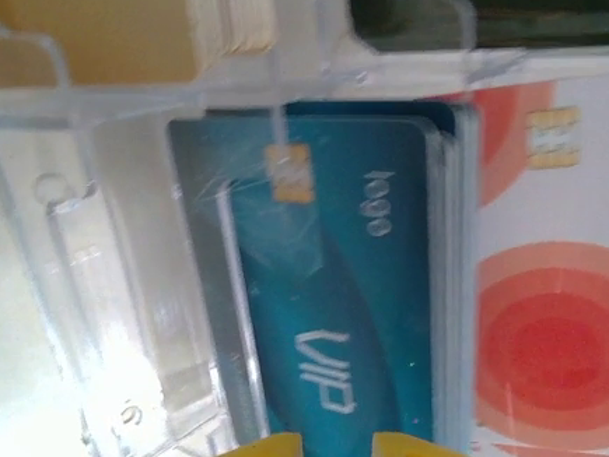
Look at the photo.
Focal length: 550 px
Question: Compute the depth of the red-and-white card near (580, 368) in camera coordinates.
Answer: 0.113 m.

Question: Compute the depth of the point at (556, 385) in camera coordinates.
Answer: 0.116 m.

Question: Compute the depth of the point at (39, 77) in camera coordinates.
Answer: 0.097 m.

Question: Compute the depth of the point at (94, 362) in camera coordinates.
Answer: 0.140 m.

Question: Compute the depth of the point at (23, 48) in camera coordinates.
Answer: 0.097 m.

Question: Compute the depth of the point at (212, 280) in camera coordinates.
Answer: 0.124 m.

